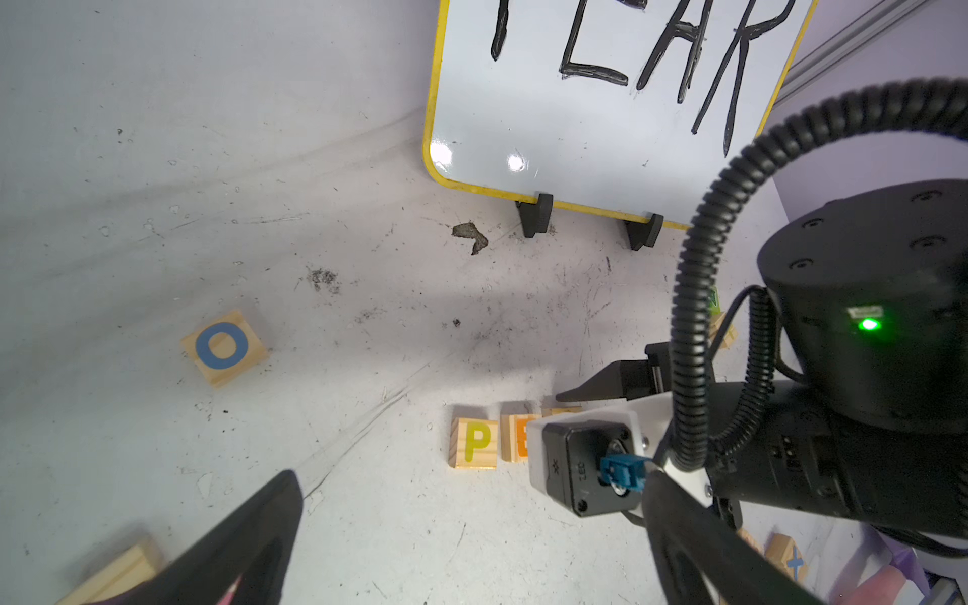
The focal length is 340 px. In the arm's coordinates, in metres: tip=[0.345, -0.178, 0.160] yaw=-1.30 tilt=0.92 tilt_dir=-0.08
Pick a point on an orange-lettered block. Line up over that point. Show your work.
Orange-lettered block: at (512, 423)
Spot straight below the gripper: (385, 462)
Gap right in the image ~ 0.085 m
Gap up in the image ~ 0.022 m
Image right, in the arm's axes = (cos(yaw), sin(yaw)) = (cos(-1.30), sin(-1.30)) = (0.267, -0.964)
Image up, in the arm's axes = (-sin(yaw), cos(yaw)) = (0.964, 0.267)
Move = gap right * image right + gap up * image up = 0.085 * (0.267, -0.964) + 0.022 * (0.964, 0.267) = (0.044, -0.076) m
Goal = tip + move = (0.345, -0.178) + (0.044, -0.076) = (0.389, -0.254) m
Distance to move = sqrt(0.044**2 + (-0.076)**2) = 0.088 m
Lined up before moving (within 0.02 m)? 0.088 >= 0.02, so no
